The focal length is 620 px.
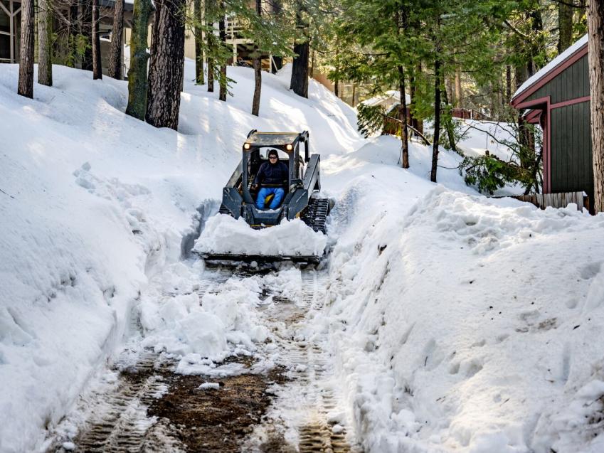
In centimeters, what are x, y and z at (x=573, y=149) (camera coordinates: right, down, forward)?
(603, -171, 1377)

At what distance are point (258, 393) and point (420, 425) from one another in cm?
183

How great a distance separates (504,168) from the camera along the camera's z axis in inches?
760

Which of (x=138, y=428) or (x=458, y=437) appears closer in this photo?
(x=458, y=437)

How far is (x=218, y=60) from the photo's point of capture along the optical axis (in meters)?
15.8

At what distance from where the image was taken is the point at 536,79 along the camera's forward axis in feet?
46.3

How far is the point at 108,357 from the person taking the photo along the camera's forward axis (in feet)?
20.5

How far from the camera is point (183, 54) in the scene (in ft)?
57.6

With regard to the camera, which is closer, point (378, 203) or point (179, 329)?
point (179, 329)

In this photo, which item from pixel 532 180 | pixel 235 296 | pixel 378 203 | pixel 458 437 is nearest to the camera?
pixel 458 437

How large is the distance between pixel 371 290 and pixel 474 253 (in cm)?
148

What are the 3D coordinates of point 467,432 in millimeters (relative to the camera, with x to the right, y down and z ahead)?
(1011, 1259, 3795)

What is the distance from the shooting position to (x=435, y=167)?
63.3 ft

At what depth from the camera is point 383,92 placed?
19558mm

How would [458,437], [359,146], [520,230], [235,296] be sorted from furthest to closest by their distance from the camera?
1. [359,146]
2. [235,296]
3. [520,230]
4. [458,437]

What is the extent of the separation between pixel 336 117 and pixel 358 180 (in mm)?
18486

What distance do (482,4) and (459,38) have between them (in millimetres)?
1053

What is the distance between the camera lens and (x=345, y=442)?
4.67 meters

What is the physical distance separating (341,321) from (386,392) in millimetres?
2461

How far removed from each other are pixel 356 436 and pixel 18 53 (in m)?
26.6

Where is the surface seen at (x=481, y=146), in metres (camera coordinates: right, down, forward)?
(9.67, -4.30, 33.42)

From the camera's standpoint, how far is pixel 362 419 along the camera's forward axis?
475 centimetres

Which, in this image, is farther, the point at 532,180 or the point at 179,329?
the point at 532,180
